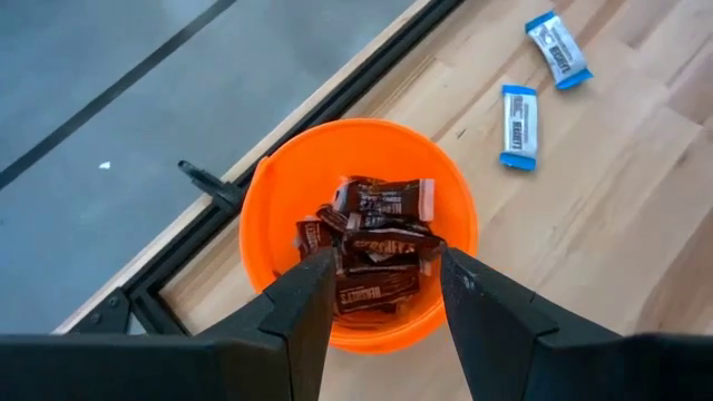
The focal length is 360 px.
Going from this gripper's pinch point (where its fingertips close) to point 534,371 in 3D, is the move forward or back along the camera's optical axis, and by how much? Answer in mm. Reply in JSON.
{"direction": "back", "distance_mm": 50}

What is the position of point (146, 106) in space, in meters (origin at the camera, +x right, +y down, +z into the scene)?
(-0.903, -0.413, 1.522)

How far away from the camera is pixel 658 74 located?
36.8 centimetres

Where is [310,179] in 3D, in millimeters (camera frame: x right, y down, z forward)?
(-38, -18, 282)

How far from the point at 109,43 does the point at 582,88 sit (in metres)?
2.019

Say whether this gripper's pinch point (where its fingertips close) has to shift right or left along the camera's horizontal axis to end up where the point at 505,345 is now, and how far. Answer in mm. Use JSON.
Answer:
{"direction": "right", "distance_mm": 18}

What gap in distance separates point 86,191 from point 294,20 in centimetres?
111.7

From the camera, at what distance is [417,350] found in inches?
11.88

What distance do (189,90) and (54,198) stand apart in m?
0.682

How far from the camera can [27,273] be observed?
1316 millimetres

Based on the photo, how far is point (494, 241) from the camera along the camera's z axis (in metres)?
0.326

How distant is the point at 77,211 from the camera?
1.382 meters

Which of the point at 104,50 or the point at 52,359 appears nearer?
the point at 52,359

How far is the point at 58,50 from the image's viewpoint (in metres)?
1.698

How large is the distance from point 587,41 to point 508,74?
0.097m

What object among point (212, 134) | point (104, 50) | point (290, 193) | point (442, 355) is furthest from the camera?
point (104, 50)

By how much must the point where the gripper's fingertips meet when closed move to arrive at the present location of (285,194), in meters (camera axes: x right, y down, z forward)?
(-0.065, -0.026, 0.163)

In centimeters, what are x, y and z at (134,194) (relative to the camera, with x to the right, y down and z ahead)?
(-86.6, -3.5, 137.9)

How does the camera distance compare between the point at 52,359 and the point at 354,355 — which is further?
the point at 354,355

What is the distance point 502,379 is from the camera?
0.228ft

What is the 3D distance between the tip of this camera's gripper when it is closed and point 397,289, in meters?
0.184

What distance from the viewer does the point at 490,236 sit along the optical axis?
328 millimetres

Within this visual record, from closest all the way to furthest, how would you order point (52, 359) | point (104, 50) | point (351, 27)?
point (52, 359) < point (351, 27) < point (104, 50)

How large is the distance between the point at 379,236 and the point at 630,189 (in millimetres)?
250

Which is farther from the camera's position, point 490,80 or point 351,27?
point 351,27

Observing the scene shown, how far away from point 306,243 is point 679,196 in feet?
1.102

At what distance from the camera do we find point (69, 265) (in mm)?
1308
